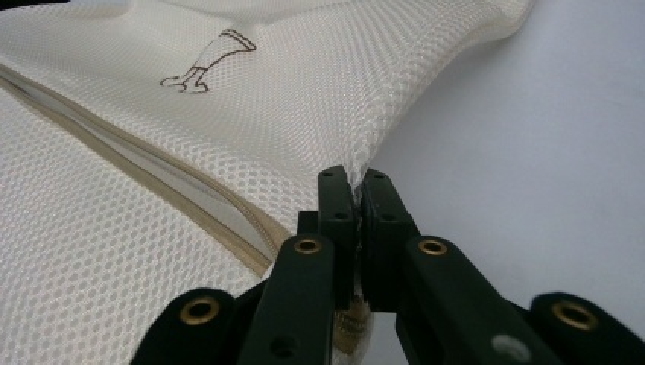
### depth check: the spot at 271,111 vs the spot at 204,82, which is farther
Looks like the spot at 204,82.

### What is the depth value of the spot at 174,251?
About 123 mm from the camera.

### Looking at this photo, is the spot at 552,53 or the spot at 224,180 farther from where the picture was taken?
I'd go with the spot at 552,53.

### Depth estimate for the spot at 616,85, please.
Somewhere near 195 mm.

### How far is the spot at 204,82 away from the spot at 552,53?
About 239 mm.

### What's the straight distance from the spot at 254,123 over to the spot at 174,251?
Roughly 95 mm in a straight line.

